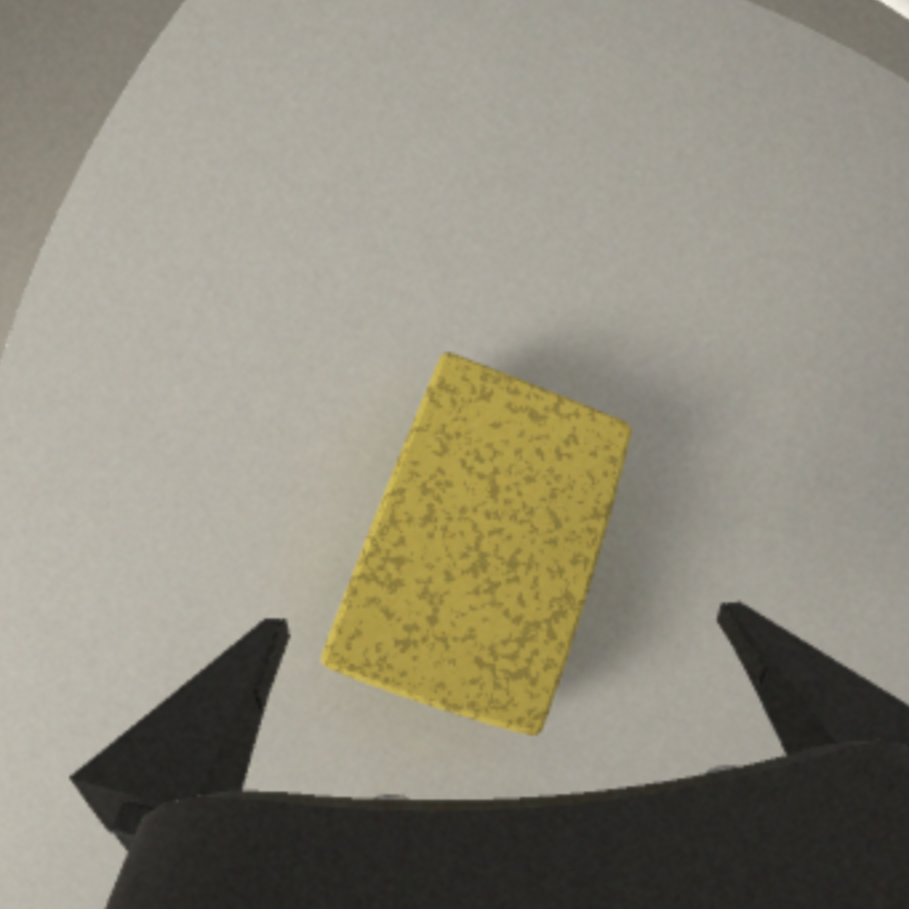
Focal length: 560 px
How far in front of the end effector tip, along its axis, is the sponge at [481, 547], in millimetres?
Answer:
55 millimetres
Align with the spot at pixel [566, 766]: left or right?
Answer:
right
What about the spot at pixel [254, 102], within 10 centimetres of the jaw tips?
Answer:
no
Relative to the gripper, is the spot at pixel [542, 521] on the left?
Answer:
no
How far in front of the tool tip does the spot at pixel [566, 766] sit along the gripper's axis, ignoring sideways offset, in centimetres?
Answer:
3.5 centimetres
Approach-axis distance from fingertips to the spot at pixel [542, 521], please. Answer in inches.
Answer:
2.4 inches
